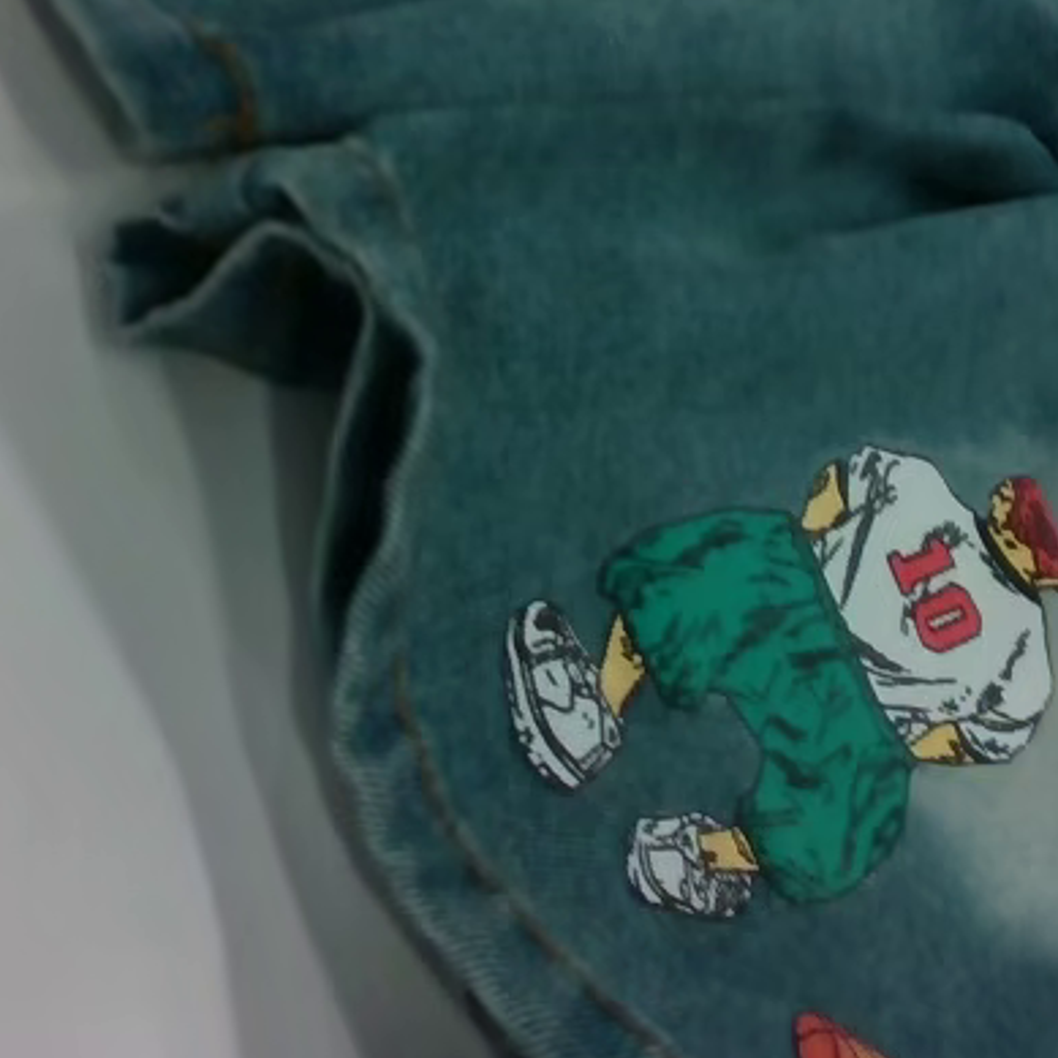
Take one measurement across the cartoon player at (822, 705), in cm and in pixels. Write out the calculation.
True span: about 5.7 cm
Edges: (727, 513), (893, 846)
Span in the image = sqrt((893 - 727)^2 + (846 - 513)^2) = 372 px
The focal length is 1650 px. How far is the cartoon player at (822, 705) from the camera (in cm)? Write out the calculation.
Depth = focal length * true span / span in the image = 1650 * 5.7 / 372 = 25.3 cm
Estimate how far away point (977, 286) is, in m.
0.311
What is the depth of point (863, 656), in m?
0.269
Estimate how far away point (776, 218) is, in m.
0.298
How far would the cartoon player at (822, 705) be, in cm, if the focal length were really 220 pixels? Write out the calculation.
Depth = focal length * true span / span in the image = 220 * 5.7 / 372 = 3.4 cm
